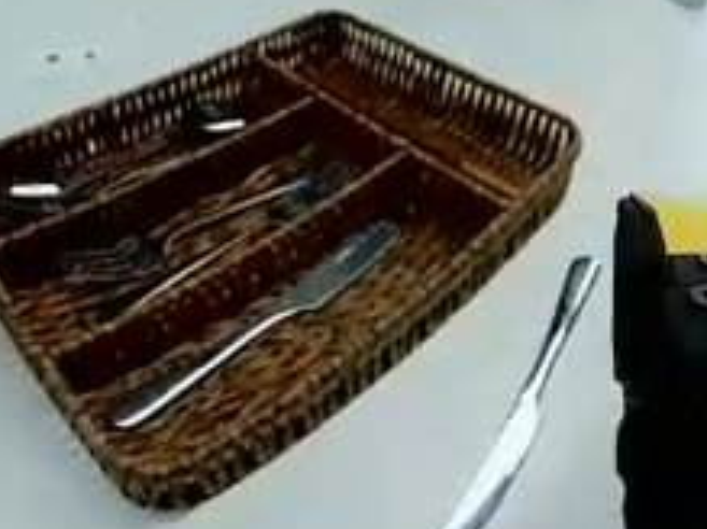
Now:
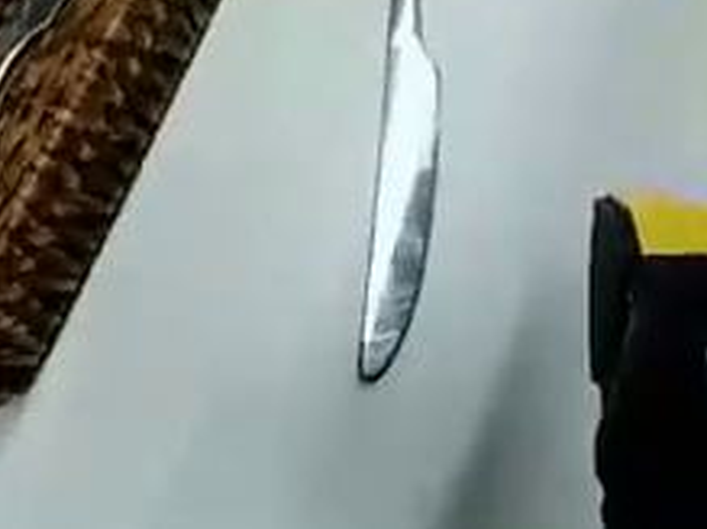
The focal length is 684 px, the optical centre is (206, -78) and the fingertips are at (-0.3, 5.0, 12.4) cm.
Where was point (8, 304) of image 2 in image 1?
[232, 451]
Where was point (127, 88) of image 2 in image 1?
[352, 365]
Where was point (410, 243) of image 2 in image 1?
[482, 511]
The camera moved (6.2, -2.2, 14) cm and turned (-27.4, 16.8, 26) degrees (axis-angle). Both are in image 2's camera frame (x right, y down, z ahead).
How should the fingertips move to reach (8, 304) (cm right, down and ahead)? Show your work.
In image 1: (232, 451)
Lens distortion: too large to triangulate
Depth: about 16.8 cm
Right of the camera: about -5.7 cm
Down from the camera: about 11.0 cm
Offset = (right, down, depth) - fingertips = (-5.7, 11.0, 16.8) - (-0.3, 5.0, 12.4) = (-5.4, 6.0, 4.4) cm
Between the fingers? no
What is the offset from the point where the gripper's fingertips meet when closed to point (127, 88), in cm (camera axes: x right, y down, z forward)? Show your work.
In image 1: (352, 365)
Lens distortion: too large to triangulate
Depth: about 20.6 cm
Right of the camera: about -2.4 cm
Down from the camera: about 5.2 cm
Offset = (right, down, depth) - fingertips = (-2.4, 5.2, 20.6) - (-0.3, 5.0, 12.4) = (-2.1, 0.2, 8.2) cm
Between the fingers? no
